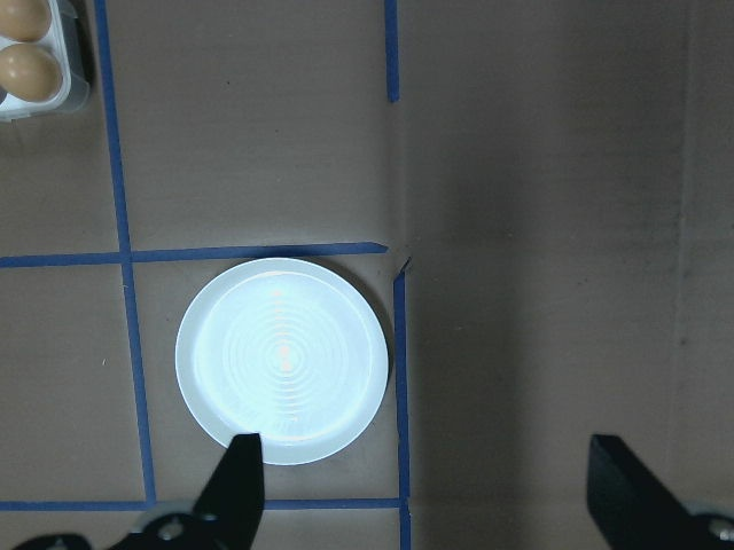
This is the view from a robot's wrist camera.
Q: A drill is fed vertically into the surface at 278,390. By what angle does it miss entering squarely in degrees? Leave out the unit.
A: 0
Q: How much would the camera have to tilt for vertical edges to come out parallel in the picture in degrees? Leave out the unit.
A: 81
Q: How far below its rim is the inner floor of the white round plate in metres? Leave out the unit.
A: 0.010
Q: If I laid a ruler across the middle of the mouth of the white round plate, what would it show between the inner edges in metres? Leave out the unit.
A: 0.171
